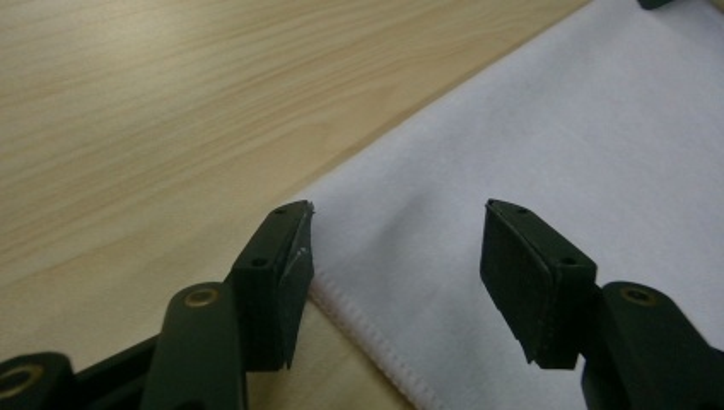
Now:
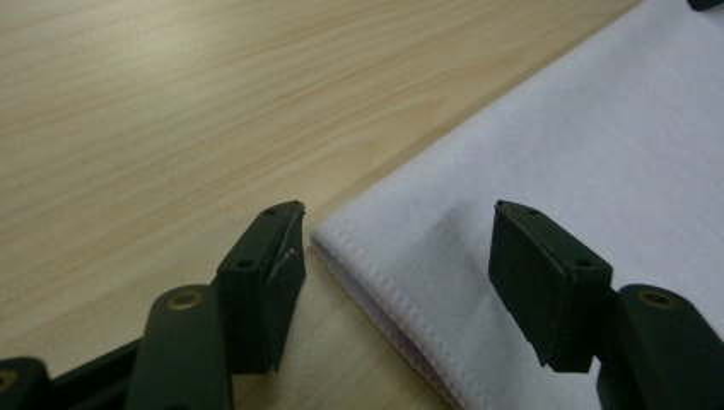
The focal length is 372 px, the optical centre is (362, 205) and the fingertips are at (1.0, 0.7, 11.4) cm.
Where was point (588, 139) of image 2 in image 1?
[531, 131]
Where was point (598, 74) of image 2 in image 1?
[544, 70]
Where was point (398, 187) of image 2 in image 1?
[343, 181]
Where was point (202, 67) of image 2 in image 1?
[166, 53]
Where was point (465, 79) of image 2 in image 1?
[420, 67]
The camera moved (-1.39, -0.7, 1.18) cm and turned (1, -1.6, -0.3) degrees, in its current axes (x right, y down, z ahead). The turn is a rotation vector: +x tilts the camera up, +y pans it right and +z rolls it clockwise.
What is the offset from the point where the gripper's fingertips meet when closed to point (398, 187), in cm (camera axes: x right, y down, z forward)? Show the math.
Same point in image 1: (343, 181)
Lens distortion: small
With the camera's turn undone = (343, 181) rotated by (-1, 1.6, 0.3) degrees = (354, 187)
Shift in x = 354 - 398 = -44 px
Pixels from centre = 354 - 362 = -8 px
Depth = (focal length * move right - pixels from centre * move ahead) / shift = (372 * (-1.39) - (-8) * 1.18) / (-44) = (-517.08 - (-9.44)) / (-44) = -507.64 / (-44) = 11.5 cm
Right of the camera = (x - centre x) * depth / focal length = (398 - 362) * 11.5 / 372 = 1.1 cm
Down from the camera = (y - centre y) * depth / focal length = (187 - 205) * 11.5 / 372 = -0.6 cm
From the fingertips = (right, down, depth) - fingertips = (1.1, -0.6, 11.5) - (1.0, 0.7, 11.4) = (0.1, -1.3, 0.1) cm
Between the fingers? maybe
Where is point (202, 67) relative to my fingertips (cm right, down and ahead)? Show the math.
Same point in image 1: (166, 53)
Lens distortion: small
With the camera's turn undone = (166, 53) rotated by (-1, 1.6, 0.3) degrees = (181, 62)
Shift in x = 181 - 202 = -21 px
Pixels from centre = 181 - 362 = -181 px
Depth = (focal length * move right - pixels from centre * move ahead) / shift = (372 * (-1.39) - (-181) * 1.18) / (-21) = (-517.08 - (-213.58)) / (-21) = -303.5 / (-21) = 14.5 cm
Right of the camera = (x - centre x) * depth / focal length = (202 - 362) * 14.5 / 372 = -6.2 cm
Down from the camera = (y - centre y) * depth / focal length = (67 - 205) * 14.5 / 372 = -5.4 cm
From the fingertips = (right, down, depth) - fingertips = (-6.2, -5.4, 14.5) - (1.0, 0.7, 11.4) = (-7.2, -6.1, 3.1) cm
Between the fingers? no
